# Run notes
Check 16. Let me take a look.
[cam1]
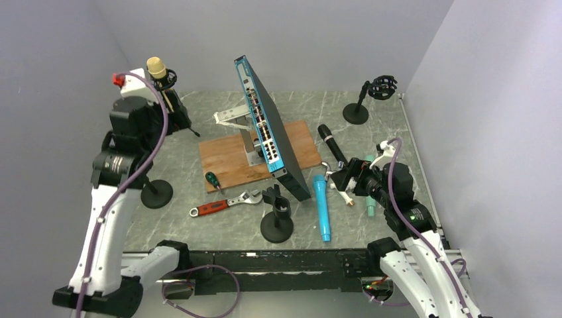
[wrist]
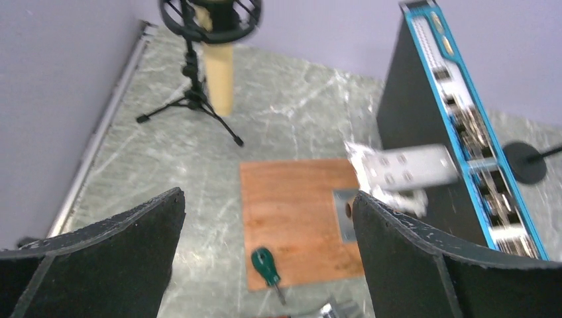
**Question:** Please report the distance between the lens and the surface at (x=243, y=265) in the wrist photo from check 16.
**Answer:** 18.8 inches.

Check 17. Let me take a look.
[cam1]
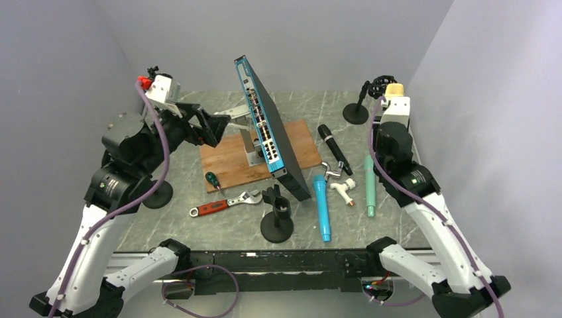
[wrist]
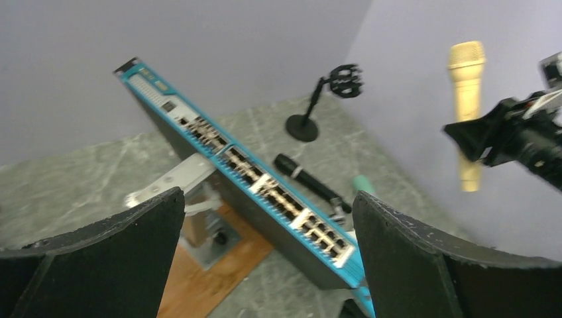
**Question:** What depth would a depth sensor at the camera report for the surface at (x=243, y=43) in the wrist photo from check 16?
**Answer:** 25.6 inches.

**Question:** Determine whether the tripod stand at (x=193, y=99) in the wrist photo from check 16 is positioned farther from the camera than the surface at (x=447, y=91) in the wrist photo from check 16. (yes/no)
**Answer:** Yes.

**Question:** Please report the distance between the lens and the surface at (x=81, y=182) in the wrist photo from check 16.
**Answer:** 19.1 inches.

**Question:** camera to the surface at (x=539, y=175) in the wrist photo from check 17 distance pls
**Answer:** 13.6 inches.

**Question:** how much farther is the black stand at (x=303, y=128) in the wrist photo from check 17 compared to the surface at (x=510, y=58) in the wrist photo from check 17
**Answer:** 10.1 inches.

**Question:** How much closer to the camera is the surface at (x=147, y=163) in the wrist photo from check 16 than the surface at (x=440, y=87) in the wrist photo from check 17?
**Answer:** 9.9 inches.

